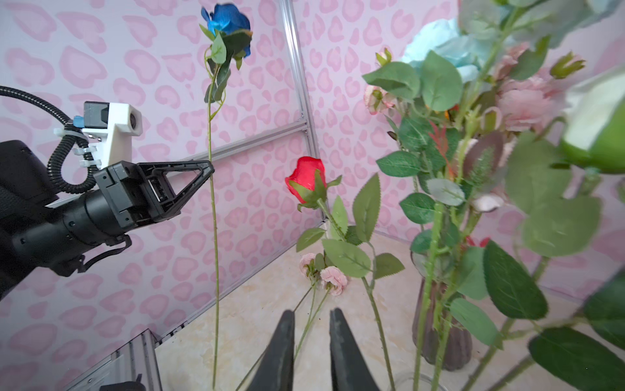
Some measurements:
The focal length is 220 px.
For a loop over y counting up from 0 in top-left-origin pixel coordinates, which is reached first, the thin stem at (369, 295) or the dark blue flower at (226, 21)? Answer: the dark blue flower
To push the flower stem at (437, 227) toward the dark blue flower at (226, 21), which side of the flower stem at (437, 227) does my hand go on, left or right, from the camera's view? Answer: right
If this camera image were flipped horizontally once, which side of the dark blue flower at (226, 21) would the flower stem at (437, 227) be on: right or left? Answer: left
